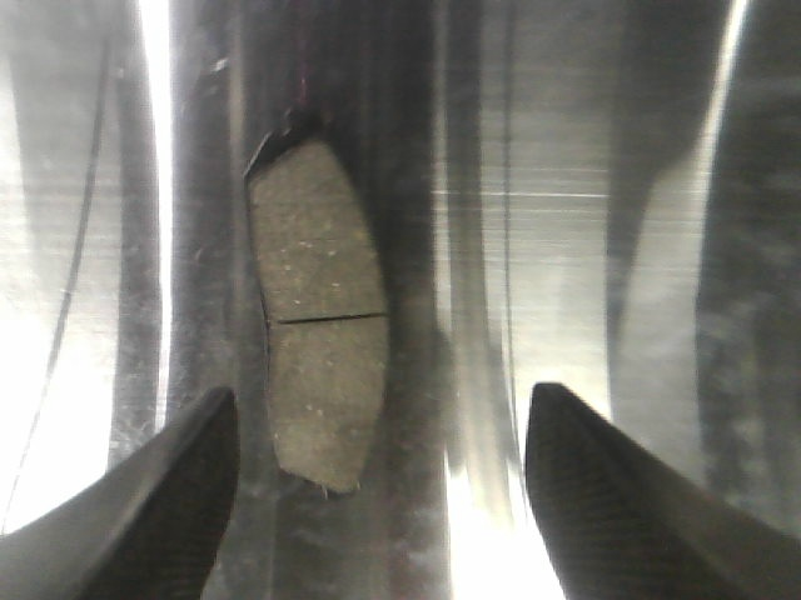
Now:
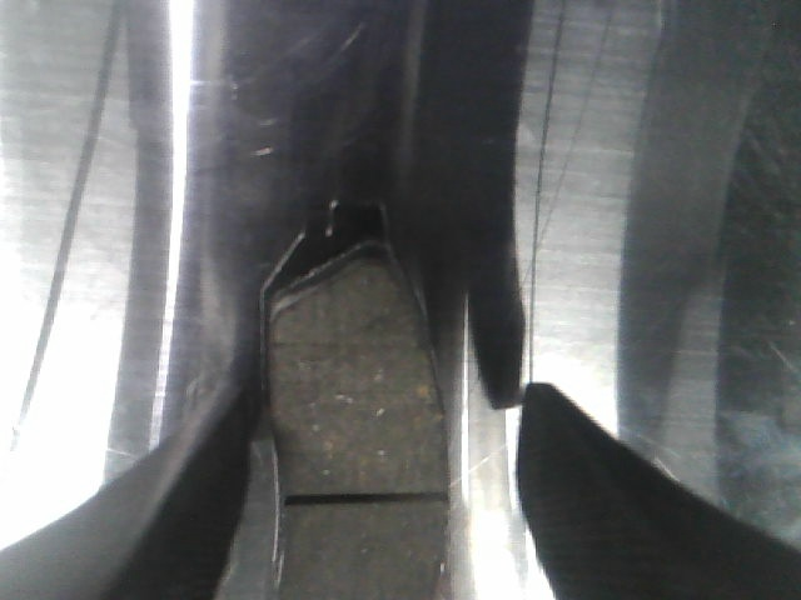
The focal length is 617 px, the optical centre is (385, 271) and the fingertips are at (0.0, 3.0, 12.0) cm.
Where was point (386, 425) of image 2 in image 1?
[337, 263]
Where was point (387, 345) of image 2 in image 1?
[332, 202]
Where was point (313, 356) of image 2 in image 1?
[281, 213]
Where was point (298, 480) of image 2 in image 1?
[278, 310]
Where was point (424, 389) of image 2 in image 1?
[361, 234]
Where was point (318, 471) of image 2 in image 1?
[292, 302]
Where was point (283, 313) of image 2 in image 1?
[257, 183]
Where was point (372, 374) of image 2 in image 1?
[323, 224]
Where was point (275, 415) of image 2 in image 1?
[258, 259]
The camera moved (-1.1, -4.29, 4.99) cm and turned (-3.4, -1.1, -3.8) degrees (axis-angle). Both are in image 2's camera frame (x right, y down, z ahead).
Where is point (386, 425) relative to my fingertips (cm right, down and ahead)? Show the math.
Match in image 1: (337, 263)
Lens distortion: small
Without the rotation = (337, 263) rotated by (3.4, 1.1, 3.8) degrees = (351, 224)
Disparity in y = 224 - 425 = -201 px
Pixels from centre = 224 - 271 = -47 px
Depth = (focal length * move down - pixels from centre * move ahead) / disparity = (617 * (-4.29) - (-47) * 4.99) / (-201) = (-2646.93 - (-234.53)) / (-201) = -2412.4 / (-201) = 12.0 cm
Right of the camera = (x - centre x) * depth / focal length = (386 - 385) * 12.0 / 617 = 0.0 cm
Down from the camera = (y - centre y) * depth / focal length = (425 - 271) * 12.0 / 617 = 3.0 cm
From the fingertips = (right, down, depth) - fingertips = (0.0, 3.0, 12.0) - (0.0, 3.0, 12.0) = (0.0, 0.0, 0.0) cm
If I closed now, would that point be between the fingertips? yes
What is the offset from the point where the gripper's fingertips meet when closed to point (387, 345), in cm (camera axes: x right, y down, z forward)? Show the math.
Match in image 1: (332, 202)
Lens distortion: small
Without the rotation = (332, 202) rotated by (3.4, 1.1, 3.8) degrees = (349, 162)
Disparity in y = 162 - 345 = -183 px
Pixels from centre = 162 - 271 = -109 px
Depth = (focal length * move down - pixels from centre * move ahead) / disparity = (617 * (-4.29) - (-109) * 4.99) / (-183) = (-2646.93 - (-543.91)) / (-183) = -2103.02 / (-183) = 11.5 cm
Right of the camera = (x - centre x) * depth / focal length = (387 - 385) * 11.5 / 617 = 0.0 cm
Down from the camera = (y - centre y) * depth / focal length = (345 - 271) * 11.5 / 617 = 1.4 cm
From the fingertips = (right, down, depth) - fingertips = (0.0, 1.4, 11.5) - (0.0, 3.0, 12.0) = (0.0, -1.6, -0.5) cm
If I closed now, would that point be between the fingertips? maybe
